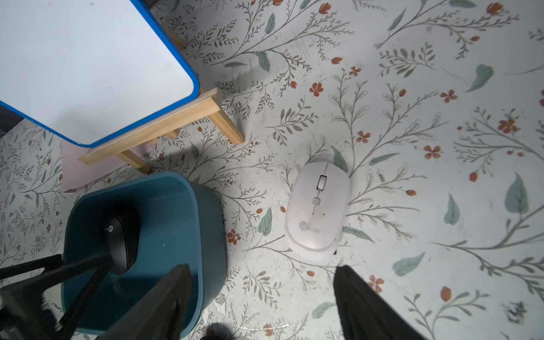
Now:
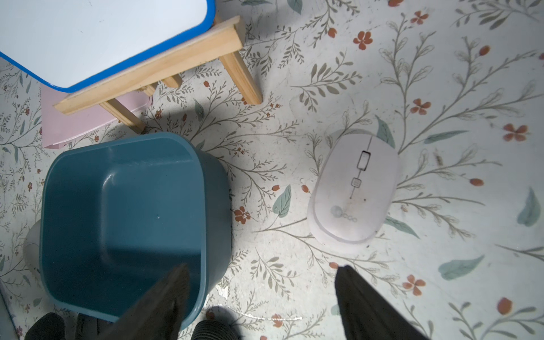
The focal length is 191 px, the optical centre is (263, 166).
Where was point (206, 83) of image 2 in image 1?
[199, 129]
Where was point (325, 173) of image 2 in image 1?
[293, 195]
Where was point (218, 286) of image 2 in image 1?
[216, 303]
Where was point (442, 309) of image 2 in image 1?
[400, 302]
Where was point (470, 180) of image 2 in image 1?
[406, 191]
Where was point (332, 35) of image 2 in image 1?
[294, 86]
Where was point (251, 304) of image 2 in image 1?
[245, 317]
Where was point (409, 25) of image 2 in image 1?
[348, 77]
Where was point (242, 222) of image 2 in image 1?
[234, 243]
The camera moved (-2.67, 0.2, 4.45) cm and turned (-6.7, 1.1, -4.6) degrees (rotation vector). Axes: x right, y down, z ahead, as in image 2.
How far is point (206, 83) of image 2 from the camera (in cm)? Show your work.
Same point in image 1: (199, 129)
Lens distortion: small, but non-square pixels can throw off triangulation
Estimated depth ≈ 24.8 cm
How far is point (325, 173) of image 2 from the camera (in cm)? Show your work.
Same point in image 1: (293, 195)
Lens distortion: small
Corrected for the turn = (293, 195) rotated by (6.7, -1.1, 4.6) degrees = (287, 175)
Shift in x = 287 - 325 = -38 px
Pixels from centre = 287 - 263 = 24 px
Depth = (focal length × move right - pixels from centre × move ahead) / shift = (191 × (-2.67) - 24 × 4.45) / (-38) = (-509.97 - 106.8) / (-38) = -616.77 / (-38) = 16.2 cm
